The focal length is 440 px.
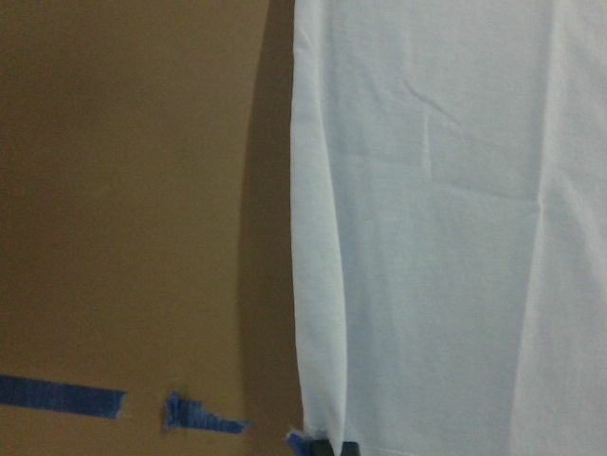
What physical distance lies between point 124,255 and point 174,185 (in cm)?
3.3

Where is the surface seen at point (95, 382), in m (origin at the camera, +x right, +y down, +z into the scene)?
(-0.078, 0.056, 0.164)

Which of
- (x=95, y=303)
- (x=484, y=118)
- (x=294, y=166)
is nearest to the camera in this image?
(x=95, y=303)

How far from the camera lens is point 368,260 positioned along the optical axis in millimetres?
191

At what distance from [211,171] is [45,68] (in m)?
0.08

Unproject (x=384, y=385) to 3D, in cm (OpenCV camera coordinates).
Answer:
(3.4, 6.5, 18.5)

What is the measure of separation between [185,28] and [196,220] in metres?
0.08

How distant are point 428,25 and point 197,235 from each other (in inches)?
5.80

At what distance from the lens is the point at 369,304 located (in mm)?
189

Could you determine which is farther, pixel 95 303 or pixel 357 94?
pixel 357 94

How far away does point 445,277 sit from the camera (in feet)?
0.65

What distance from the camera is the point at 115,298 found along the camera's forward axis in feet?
0.55

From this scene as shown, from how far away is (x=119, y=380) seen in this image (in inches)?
6.51

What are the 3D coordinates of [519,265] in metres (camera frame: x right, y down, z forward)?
(0.100, 0.016, 0.205)

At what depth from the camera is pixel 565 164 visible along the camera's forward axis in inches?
8.55

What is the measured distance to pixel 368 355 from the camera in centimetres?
18.6

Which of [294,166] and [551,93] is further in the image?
[551,93]

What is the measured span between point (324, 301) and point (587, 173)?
15.0cm

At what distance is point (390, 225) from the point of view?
0.640ft

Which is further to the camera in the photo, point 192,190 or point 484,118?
point 484,118

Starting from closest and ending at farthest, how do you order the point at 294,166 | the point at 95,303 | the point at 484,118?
the point at 95,303 → the point at 294,166 → the point at 484,118

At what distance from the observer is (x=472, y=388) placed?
19.3 cm
